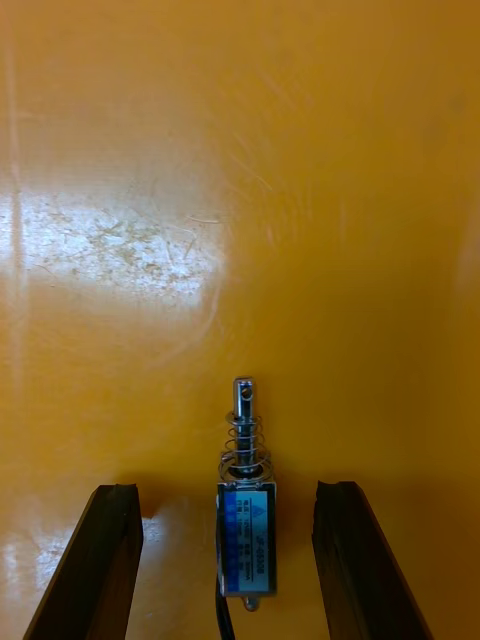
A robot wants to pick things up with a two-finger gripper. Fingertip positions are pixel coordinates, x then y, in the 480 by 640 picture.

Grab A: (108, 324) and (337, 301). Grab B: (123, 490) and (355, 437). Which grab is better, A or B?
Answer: B

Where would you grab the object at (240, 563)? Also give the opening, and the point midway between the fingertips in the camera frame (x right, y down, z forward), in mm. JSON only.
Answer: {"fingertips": [[173, 471], [312, 468]], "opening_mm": 37, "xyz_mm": [3, 42, 103]}

